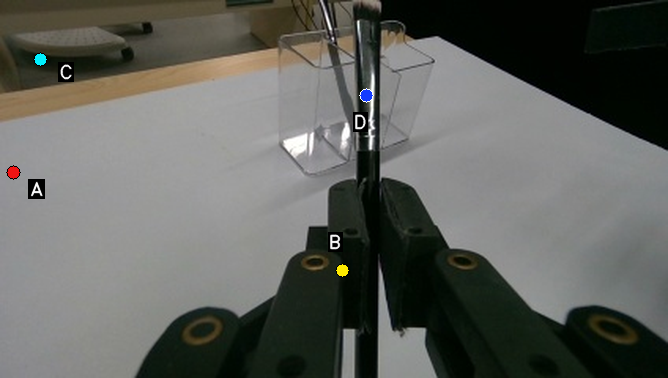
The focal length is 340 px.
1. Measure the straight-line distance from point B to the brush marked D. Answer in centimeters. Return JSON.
{"result_cm": 4.5}
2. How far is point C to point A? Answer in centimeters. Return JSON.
{"result_cm": 173.6}
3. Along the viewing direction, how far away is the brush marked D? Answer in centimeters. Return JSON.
{"result_cm": 8.8}
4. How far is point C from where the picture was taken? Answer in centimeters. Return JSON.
{"result_cm": 151.8}
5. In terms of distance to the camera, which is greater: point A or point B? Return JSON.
{"result": "point A"}
